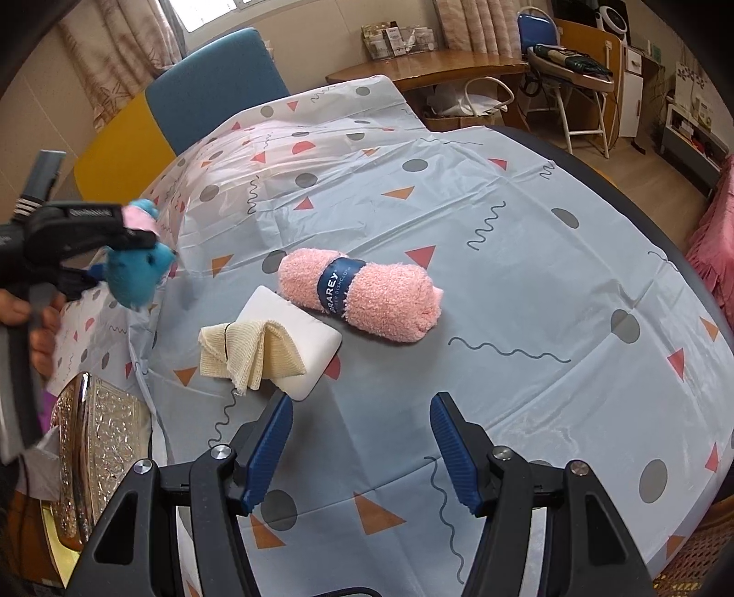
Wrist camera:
[request] how far is the rolled pink towel at (363, 294) from the point at (176, 365) in real life
[mm] Leave out the unit.
[reply] 223
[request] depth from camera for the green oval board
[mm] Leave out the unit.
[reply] Green oval board not found.
[request] Give the pixel coordinates of the folded cream cloth.
[reply] (250, 352)
[request] Find the tablecloth. Give the pixel, then the depth in mm.
[reply] (528, 285), 189 mm
